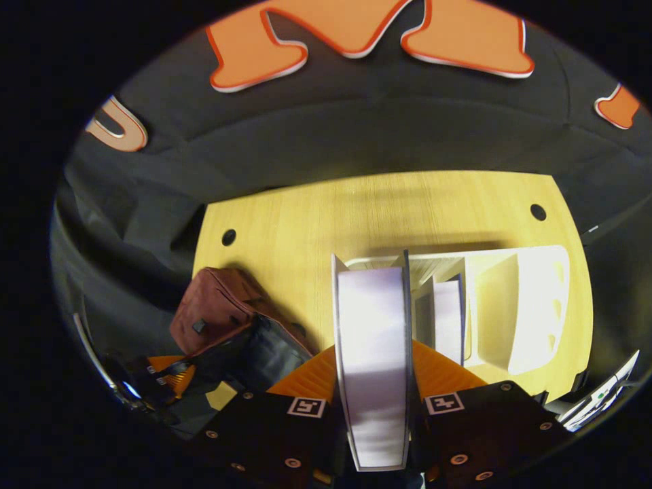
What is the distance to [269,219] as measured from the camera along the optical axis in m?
0.571

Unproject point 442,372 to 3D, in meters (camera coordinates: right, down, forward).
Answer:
(0.054, 0.072, 0.080)

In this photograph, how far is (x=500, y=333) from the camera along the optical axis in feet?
0.806

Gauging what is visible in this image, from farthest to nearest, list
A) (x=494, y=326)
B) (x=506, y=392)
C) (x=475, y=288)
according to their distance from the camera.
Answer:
(x=475, y=288), (x=494, y=326), (x=506, y=392)

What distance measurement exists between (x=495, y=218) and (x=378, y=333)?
0.489 meters

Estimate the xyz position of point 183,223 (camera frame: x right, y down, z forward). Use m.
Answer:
(-0.484, -0.079, 0.623)

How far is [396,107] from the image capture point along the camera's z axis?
0.248m

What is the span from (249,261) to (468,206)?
0.562 meters

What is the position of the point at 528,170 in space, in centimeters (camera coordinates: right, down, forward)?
(51.5, -23.6, 36.6)

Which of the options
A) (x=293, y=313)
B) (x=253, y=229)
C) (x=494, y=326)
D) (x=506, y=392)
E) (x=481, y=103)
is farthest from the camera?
(x=253, y=229)

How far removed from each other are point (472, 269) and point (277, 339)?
1.339 ft

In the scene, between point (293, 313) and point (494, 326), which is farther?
point (293, 313)

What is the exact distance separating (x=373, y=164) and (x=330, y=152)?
0.108m

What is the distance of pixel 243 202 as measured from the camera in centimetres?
62.1

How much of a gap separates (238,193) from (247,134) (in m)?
0.300

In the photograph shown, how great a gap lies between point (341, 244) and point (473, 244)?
0.295 m

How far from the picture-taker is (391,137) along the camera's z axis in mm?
333

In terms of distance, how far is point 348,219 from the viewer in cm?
50.5

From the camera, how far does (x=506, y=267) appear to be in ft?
0.808

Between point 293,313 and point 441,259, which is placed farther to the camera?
point 293,313

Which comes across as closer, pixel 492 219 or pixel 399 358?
pixel 399 358

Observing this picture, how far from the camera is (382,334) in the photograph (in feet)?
0.328

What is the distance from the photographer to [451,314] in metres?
0.193
